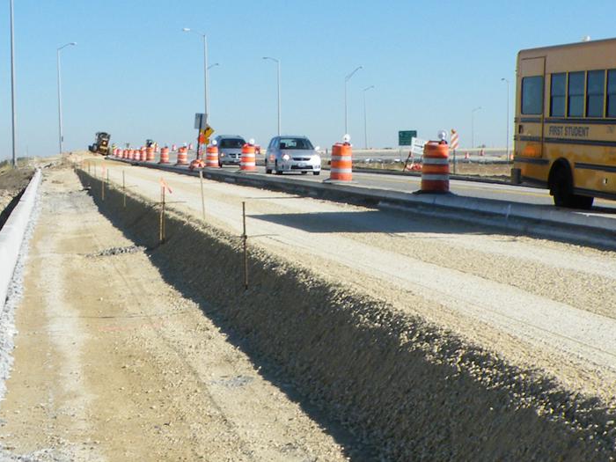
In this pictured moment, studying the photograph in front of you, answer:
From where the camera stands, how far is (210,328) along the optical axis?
32.4 feet

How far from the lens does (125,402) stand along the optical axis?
7190mm

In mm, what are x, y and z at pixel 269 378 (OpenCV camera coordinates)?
(-269, 1030, 7933)

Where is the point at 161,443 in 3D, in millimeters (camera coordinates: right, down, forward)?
(-811, 1176, 6268)

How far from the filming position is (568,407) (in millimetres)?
5422

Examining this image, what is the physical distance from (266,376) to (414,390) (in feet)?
5.47

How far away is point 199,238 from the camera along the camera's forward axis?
14.5 m

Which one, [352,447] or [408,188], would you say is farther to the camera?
[408,188]

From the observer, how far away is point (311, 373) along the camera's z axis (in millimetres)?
7889

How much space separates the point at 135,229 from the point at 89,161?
145 feet

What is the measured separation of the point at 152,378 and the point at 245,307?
2.63 meters

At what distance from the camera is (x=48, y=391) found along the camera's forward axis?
24.6 ft

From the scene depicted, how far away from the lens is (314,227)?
16326 mm

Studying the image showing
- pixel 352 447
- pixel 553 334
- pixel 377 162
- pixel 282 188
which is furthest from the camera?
pixel 377 162

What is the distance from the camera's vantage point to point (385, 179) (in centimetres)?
3693

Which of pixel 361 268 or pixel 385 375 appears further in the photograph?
pixel 361 268

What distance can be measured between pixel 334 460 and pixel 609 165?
11.4 meters

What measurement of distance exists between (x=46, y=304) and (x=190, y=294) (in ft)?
5.03

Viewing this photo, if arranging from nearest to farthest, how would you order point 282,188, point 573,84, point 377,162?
point 573,84 < point 282,188 < point 377,162

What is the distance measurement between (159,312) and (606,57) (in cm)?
872

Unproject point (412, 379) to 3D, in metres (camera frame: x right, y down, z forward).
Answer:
(0.61, 0.88, 6.75)

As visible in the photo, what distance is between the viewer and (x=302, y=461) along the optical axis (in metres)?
5.96

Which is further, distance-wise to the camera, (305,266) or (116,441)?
(305,266)
